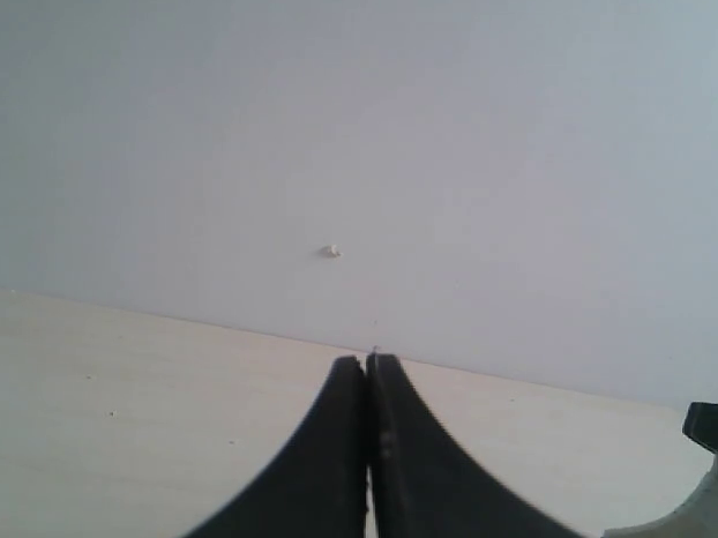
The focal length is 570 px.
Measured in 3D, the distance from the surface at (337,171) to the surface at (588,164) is 0.33 m.
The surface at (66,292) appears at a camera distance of 0.67 m.
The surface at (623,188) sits 0.75 m from the camera.
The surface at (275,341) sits 0.73 m from the camera.
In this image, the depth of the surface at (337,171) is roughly 0.68 m.
